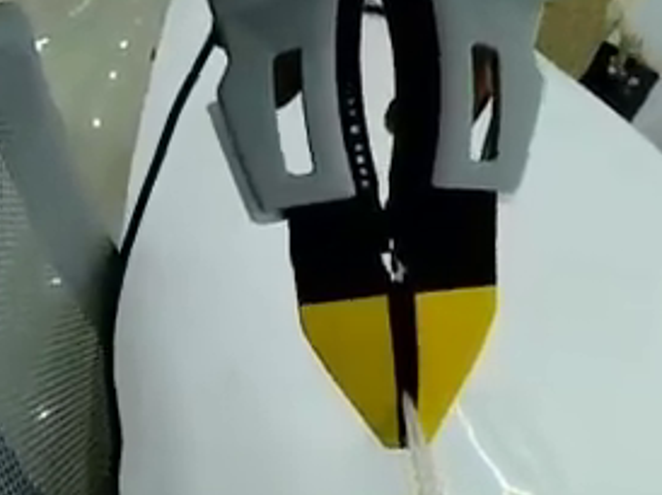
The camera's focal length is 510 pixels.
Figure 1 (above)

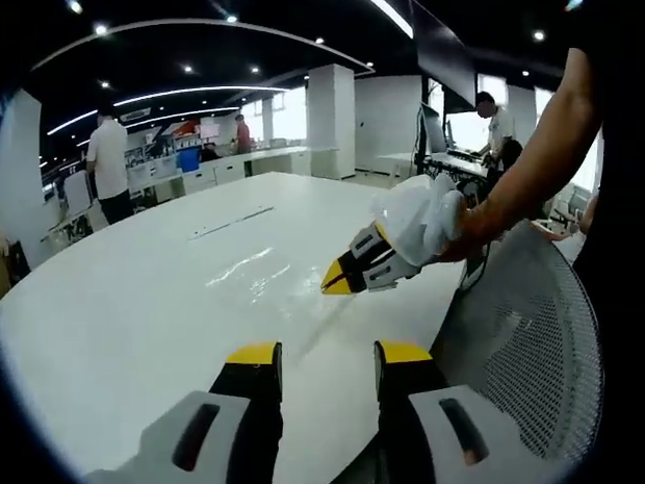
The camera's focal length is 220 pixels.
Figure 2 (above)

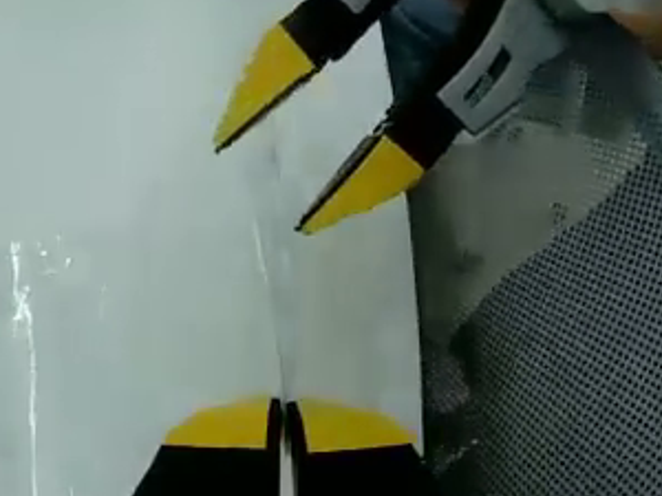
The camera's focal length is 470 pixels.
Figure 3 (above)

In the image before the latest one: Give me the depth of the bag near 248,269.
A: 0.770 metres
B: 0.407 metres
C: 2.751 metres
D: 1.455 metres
B: 0.407 metres
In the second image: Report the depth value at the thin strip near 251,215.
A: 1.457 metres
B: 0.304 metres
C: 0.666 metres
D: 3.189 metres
C: 0.666 metres
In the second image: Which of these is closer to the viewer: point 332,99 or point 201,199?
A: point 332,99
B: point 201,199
B: point 201,199
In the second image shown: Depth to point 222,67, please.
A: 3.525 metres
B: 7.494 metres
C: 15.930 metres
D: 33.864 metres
A: 3.525 metres
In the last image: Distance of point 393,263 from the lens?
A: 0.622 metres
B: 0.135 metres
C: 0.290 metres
C: 0.290 metres
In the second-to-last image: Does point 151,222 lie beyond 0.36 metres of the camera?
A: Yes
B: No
A: Yes
